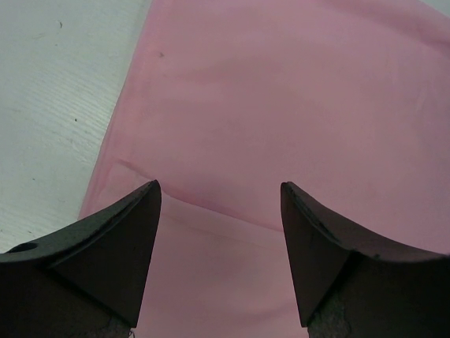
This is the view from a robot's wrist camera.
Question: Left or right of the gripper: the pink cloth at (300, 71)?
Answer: right

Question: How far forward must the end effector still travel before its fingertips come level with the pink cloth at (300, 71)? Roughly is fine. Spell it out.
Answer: fourteen centimetres

